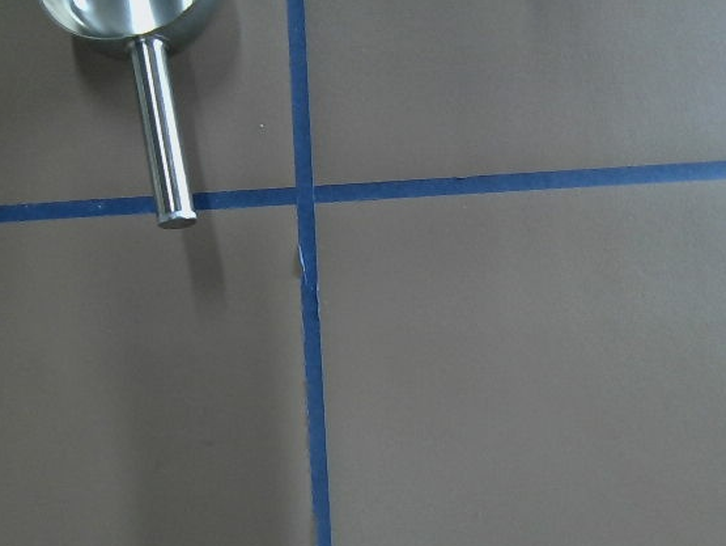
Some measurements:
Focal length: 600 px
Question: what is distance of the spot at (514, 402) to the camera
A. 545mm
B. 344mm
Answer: B. 344mm

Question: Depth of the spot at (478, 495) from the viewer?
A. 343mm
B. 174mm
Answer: A. 343mm

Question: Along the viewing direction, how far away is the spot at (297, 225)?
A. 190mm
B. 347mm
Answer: B. 347mm

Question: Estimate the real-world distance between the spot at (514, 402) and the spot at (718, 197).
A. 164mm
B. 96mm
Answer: A. 164mm

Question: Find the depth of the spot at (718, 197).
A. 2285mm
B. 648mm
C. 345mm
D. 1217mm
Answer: C. 345mm

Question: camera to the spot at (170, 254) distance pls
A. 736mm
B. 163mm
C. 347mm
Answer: C. 347mm

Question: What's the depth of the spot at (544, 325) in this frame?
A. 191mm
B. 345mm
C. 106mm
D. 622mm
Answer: B. 345mm

